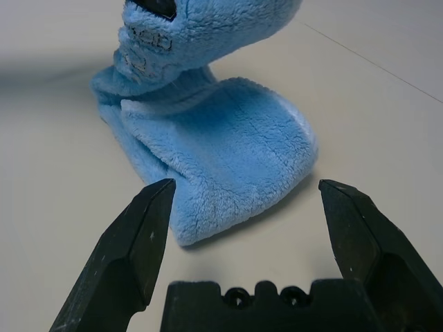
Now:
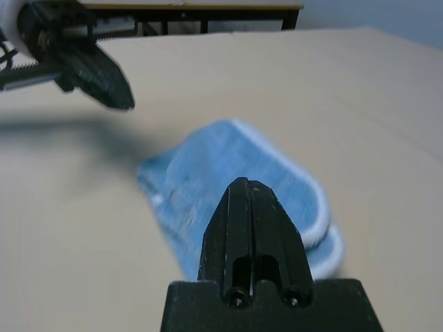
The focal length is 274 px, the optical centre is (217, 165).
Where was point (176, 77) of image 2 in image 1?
hidden
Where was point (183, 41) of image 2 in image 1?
out of view
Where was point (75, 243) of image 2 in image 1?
[35, 186]
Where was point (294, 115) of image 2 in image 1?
[270, 51]
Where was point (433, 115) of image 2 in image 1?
[410, 50]
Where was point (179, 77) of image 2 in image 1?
hidden
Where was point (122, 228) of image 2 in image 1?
[88, 169]
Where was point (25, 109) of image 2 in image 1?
out of view
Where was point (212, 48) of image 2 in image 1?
out of view
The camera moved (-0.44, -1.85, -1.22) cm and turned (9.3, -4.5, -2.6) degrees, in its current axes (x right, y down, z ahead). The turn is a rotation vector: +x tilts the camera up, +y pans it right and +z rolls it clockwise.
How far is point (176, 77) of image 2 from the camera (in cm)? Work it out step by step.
Same point in image 1: hidden, so can't triangulate
Depth by eye ≈ 44.1 cm
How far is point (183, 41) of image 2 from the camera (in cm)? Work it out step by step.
Same point in image 1: out of view, so can't triangulate
Depth by eye ≈ 60.1 cm
